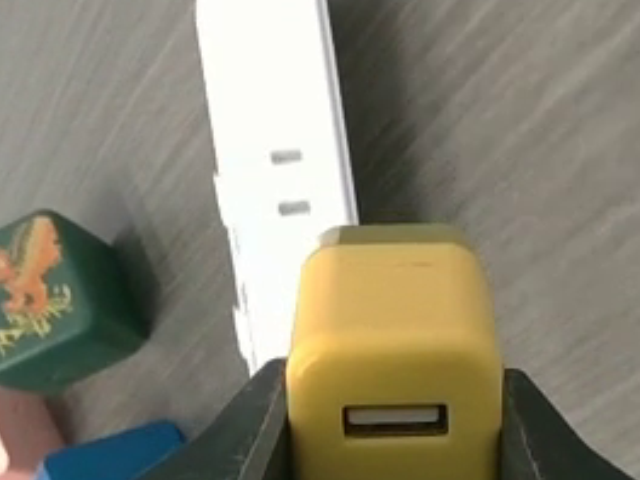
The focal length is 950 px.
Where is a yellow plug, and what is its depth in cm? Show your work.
Pixel: (393, 420)
Edges: (289, 419), (500, 419)
Apparent span = 500 − 289 = 211 px
Actual span ≈ 2.6 cm
Distance = focal length × actual span / apparent span = 950 × 2.6 / 211 = 11.7 cm
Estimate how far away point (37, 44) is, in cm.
44.1
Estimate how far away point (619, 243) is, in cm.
23.5
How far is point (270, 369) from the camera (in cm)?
13.8
